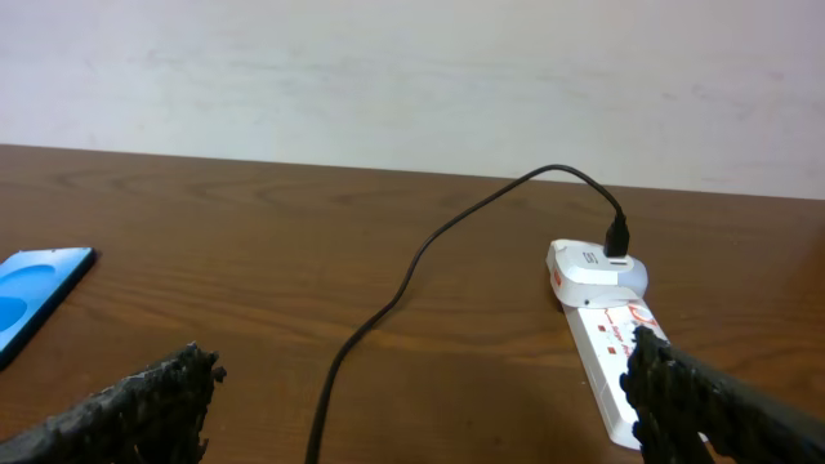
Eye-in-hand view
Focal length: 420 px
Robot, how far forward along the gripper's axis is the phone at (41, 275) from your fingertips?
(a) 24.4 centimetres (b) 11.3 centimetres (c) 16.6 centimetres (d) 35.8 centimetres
(a) 24.4 centimetres

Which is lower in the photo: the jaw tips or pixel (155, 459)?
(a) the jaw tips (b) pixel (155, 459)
(b) pixel (155, 459)

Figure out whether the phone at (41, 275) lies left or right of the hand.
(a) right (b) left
(b) left

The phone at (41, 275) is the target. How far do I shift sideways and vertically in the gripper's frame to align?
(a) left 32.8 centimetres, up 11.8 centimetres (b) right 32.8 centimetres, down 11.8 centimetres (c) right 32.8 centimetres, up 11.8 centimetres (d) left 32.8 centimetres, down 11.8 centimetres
(d) left 32.8 centimetres, down 11.8 centimetres

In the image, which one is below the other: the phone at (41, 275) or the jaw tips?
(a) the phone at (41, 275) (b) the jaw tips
(b) the jaw tips

